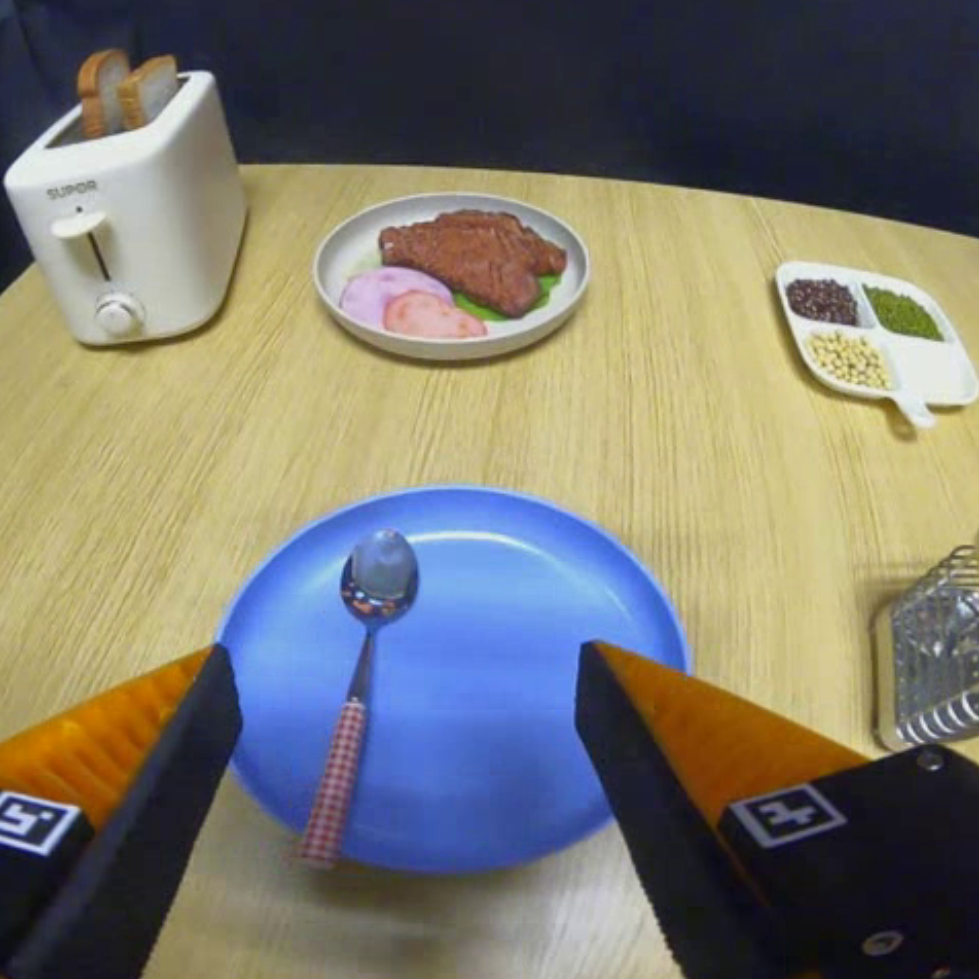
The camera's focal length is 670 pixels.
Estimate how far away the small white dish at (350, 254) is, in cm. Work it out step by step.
Actual size ≈ 19.9 cm
Edges: (313, 276), (587, 276)
Size in the image = 587 − 313 = 274 px
Depth = focal length × actual size ÷ size in the image = 670 × 19.9 ÷ 274 = 48.7 cm
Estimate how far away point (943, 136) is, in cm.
49.7
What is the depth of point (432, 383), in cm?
41.6
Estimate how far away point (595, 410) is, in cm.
38.8
